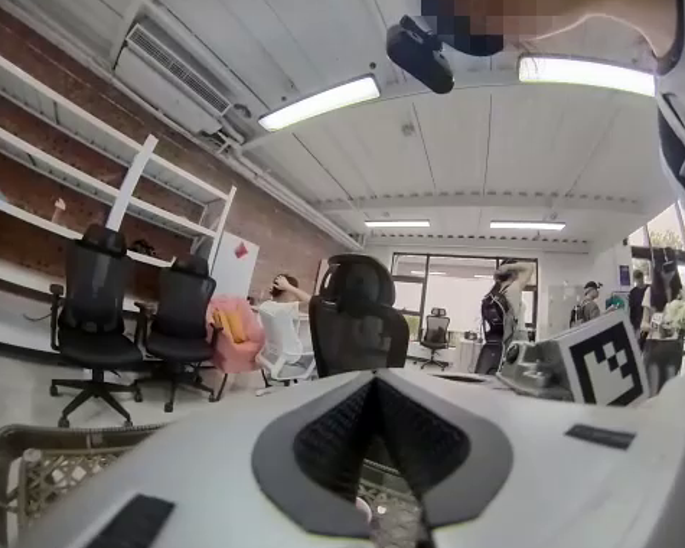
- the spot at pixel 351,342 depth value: 2 feet
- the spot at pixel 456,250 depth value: 14 feet
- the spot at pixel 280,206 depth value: 11 feet
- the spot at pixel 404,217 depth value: 13 feet
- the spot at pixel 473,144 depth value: 6 feet
